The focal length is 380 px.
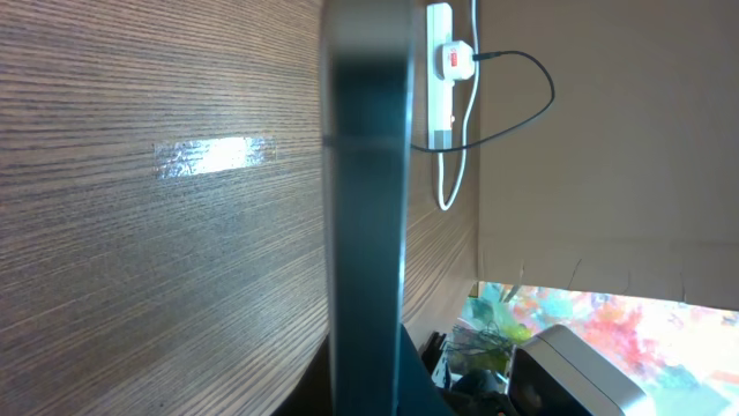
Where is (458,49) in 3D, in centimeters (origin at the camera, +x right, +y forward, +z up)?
(11.8, 49.7, 21.3)

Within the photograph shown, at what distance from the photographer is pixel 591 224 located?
2.730 ft

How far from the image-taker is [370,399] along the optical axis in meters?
0.061

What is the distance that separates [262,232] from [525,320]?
8.293 ft

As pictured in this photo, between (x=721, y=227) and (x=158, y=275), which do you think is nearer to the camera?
(x=158, y=275)

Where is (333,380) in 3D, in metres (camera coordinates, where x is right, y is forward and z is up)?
(-0.006, 0.060, -0.028)

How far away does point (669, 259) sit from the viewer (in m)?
0.784

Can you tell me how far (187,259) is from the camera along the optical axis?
7.69 inches

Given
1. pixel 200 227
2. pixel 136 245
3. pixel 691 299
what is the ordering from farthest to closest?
1. pixel 691 299
2. pixel 200 227
3. pixel 136 245

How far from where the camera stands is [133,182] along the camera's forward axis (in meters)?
0.168

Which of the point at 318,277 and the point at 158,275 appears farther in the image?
the point at 318,277

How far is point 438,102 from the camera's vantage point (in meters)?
0.540

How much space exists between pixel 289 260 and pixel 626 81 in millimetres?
792

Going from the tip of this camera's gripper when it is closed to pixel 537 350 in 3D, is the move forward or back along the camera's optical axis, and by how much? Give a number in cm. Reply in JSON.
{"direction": "forward", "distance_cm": 4.6}

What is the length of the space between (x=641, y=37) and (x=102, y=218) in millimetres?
907

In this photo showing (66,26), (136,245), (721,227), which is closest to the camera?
(66,26)

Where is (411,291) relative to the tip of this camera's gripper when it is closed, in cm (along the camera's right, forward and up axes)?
(5.8, 42.4, -8.1)

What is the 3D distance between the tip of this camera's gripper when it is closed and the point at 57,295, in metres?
0.130

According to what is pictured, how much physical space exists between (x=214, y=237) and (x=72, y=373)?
85mm

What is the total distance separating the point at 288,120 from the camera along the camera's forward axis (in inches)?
10.30

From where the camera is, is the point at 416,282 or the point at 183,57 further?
the point at 416,282

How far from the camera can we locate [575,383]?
0.432ft

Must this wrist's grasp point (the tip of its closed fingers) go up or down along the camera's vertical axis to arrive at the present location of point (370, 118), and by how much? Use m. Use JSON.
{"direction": "up", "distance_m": 0.045}

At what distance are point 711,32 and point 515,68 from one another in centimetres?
33.3

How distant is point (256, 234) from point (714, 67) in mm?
873

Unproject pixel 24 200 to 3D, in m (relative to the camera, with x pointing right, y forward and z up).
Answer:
(-0.125, 0.134, 0.003)

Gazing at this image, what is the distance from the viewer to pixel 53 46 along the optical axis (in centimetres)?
13.9
